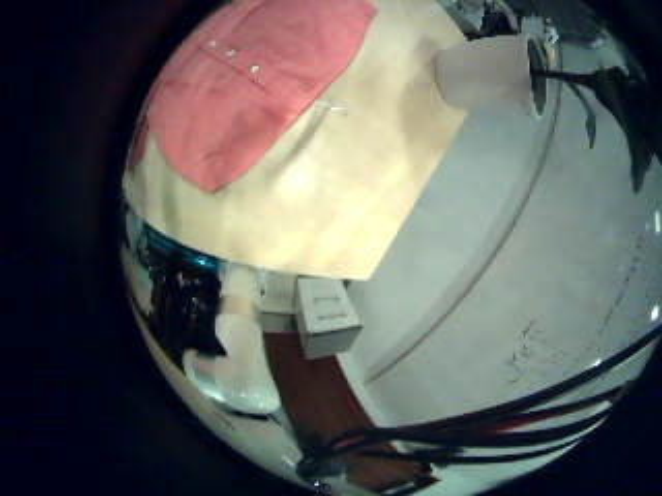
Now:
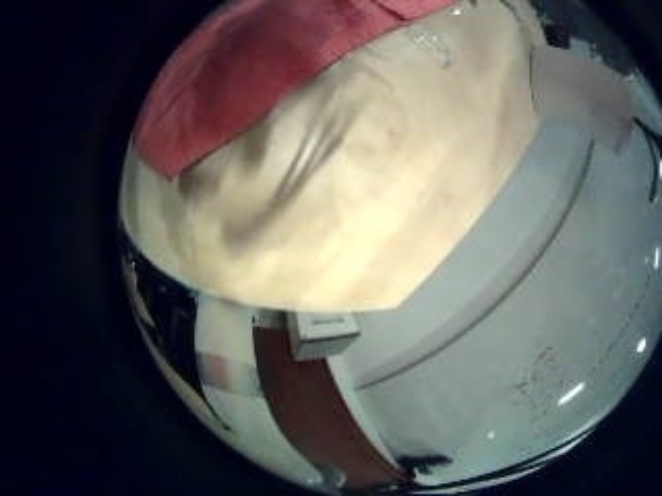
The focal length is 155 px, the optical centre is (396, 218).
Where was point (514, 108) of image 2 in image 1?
[419, 114]
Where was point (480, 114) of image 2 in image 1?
[382, 131]
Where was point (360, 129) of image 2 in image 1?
[308, 161]
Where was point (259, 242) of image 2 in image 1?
[268, 221]
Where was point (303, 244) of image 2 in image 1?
[290, 221]
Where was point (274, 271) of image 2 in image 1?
[276, 239]
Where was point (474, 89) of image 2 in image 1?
[371, 118]
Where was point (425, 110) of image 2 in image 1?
[339, 143]
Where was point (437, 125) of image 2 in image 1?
[349, 148]
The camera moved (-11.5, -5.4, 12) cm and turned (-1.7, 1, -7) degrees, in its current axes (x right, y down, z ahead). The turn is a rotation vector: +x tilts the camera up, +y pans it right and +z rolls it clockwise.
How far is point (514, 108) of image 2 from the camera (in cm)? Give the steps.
Match in image 1: (419, 114)
Lens distortion: too large to triangulate
Estimated depth: about 17.4 cm
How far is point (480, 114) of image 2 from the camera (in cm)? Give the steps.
Match in image 1: (382, 131)
Lens distortion: too large to triangulate
Estimated depth: about 15.3 cm
